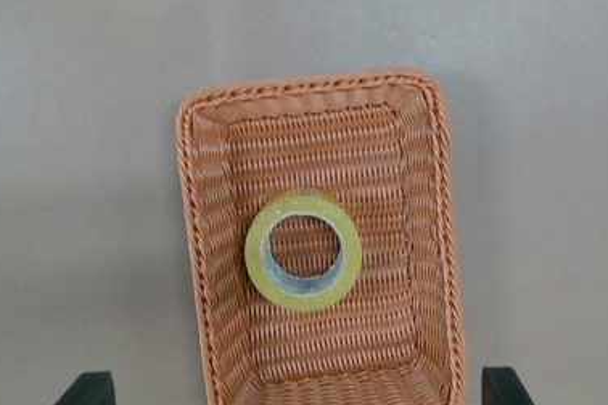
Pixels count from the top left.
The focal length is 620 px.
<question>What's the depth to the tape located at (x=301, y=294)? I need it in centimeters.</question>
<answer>It's 59.2 cm away.</answer>
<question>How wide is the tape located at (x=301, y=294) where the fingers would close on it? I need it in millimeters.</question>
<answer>That'd be about 109 mm.</answer>
